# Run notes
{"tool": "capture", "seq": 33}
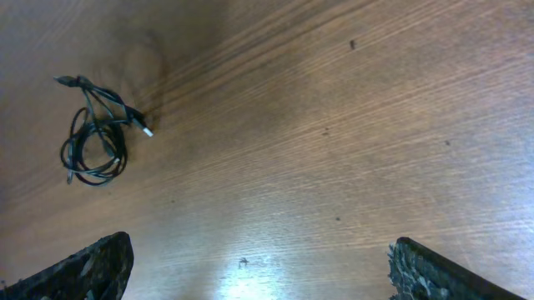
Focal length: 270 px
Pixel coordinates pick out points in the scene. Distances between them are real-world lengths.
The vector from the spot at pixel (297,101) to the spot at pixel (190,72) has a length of 120mm.
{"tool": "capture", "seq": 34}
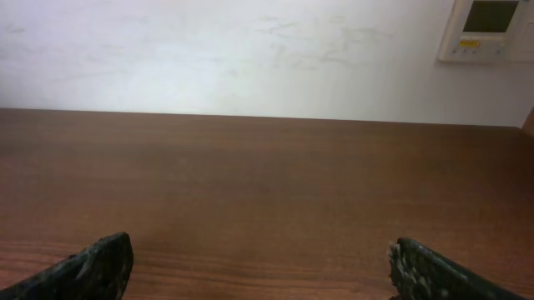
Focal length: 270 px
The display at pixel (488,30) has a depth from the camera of 520mm.
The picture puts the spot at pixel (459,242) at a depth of 319mm.
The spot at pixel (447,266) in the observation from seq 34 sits 70mm from the camera.
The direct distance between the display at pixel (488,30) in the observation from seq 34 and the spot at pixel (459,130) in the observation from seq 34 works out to 206mm.
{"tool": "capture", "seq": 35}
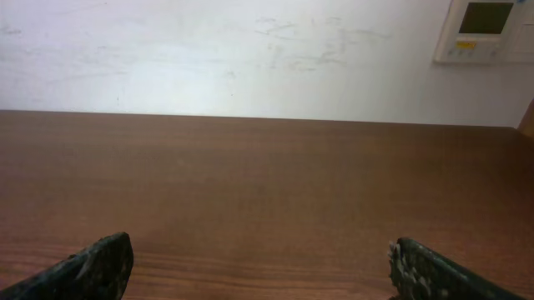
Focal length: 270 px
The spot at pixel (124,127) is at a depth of 571mm.
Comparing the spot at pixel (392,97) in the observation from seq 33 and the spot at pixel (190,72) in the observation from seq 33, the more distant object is the spot at pixel (190,72) in the observation from seq 33.
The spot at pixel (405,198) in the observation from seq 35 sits 394mm from the camera.
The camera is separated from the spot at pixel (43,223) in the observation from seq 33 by 492mm.
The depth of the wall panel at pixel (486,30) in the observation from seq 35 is 523mm.
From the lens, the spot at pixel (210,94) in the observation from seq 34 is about 610mm away.
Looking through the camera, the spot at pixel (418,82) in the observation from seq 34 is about 582mm away.
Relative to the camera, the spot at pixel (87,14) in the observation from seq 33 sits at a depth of 335mm.
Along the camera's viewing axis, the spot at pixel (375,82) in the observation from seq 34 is 585mm out.
